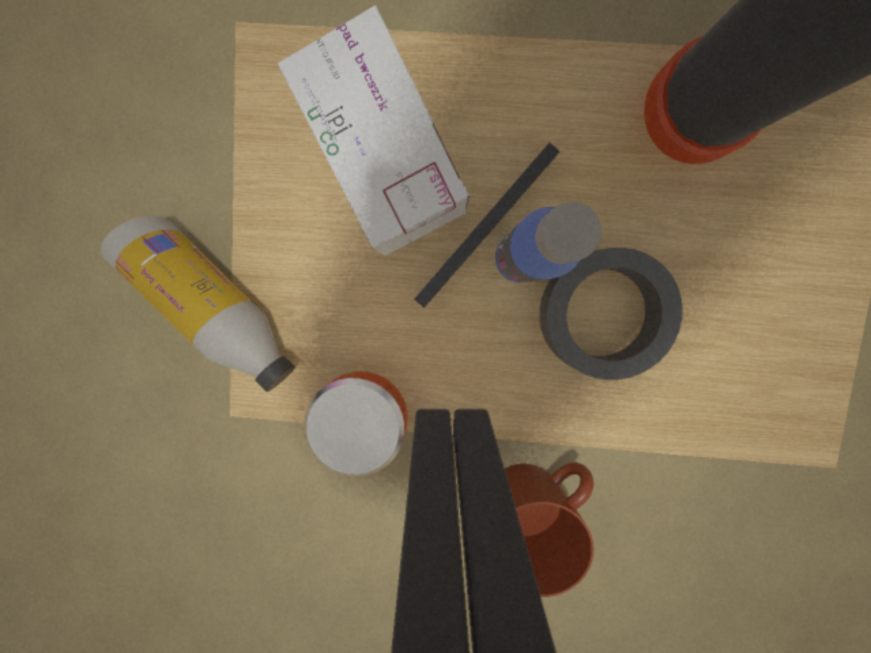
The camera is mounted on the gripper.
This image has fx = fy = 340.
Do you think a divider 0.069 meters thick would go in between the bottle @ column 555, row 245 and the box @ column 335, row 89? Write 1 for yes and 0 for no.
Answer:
0
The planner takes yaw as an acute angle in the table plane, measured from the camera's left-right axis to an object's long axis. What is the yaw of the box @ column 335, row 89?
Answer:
Approx. 63 degrees.
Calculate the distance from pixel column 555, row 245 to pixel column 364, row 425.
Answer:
Approx. 0.202 meters.
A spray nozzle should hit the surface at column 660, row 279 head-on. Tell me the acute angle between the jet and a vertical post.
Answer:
Approx. 1 degree.
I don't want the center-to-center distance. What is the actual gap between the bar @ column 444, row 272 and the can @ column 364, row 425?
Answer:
Approx. 0.073 meters.
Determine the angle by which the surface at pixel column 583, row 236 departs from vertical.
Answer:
Approx. 90 degrees.
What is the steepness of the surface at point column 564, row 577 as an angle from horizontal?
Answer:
Approx. 89 degrees.
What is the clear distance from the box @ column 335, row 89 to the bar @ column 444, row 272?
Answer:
Approx. 0.015 meters.
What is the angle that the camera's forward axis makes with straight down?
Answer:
Approx. 6 degrees.
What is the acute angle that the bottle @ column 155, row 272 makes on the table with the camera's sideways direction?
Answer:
Approx. 45 degrees.
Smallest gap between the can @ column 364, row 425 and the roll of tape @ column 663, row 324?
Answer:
Approx. 0.137 meters.
